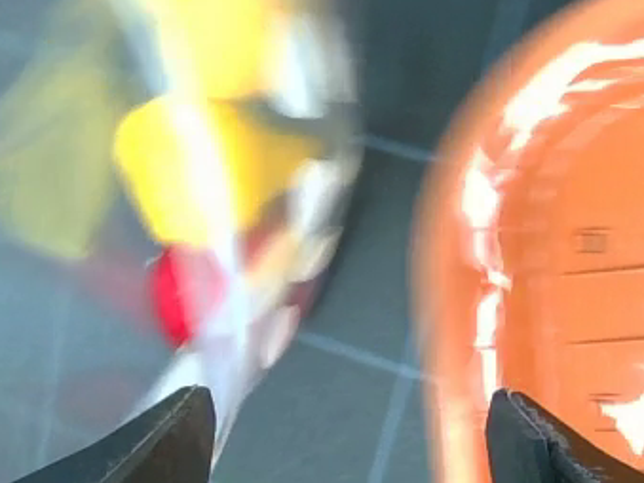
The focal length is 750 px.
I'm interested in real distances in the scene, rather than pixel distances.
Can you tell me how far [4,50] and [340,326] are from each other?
24.6cm

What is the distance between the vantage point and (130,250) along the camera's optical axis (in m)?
0.429

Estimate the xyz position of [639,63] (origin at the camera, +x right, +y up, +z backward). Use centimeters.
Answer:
(13.0, 7.3, -30.6)

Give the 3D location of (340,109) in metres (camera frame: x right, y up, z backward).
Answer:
(0.010, 0.065, -0.378)

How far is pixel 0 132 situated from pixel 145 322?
138 mm

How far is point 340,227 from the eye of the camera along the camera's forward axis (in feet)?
1.268

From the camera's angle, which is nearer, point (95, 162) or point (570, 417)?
point (570, 417)

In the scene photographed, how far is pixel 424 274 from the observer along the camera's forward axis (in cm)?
37.5

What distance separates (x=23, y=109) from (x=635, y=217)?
0.334 metres

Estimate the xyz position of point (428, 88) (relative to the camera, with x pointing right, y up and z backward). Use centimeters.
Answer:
(5.1, 7.3, -36.5)

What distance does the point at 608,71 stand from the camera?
1.035 feet

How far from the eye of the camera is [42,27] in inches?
16.90

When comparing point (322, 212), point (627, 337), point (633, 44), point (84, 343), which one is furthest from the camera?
point (84, 343)

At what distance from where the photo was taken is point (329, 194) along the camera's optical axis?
0.362 meters

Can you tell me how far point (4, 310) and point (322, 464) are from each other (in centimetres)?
21.8

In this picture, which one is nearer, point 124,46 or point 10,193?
point 124,46

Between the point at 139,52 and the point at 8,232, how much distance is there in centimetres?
13.7

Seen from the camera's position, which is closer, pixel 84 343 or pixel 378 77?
pixel 378 77

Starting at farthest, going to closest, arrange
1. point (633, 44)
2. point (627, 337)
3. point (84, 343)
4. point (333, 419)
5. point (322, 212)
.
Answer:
point (84, 343)
point (333, 419)
point (322, 212)
point (627, 337)
point (633, 44)

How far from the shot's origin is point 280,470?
16.35 inches

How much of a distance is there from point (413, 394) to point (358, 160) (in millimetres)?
124

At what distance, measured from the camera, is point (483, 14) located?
353mm

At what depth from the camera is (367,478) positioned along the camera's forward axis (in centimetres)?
39.8
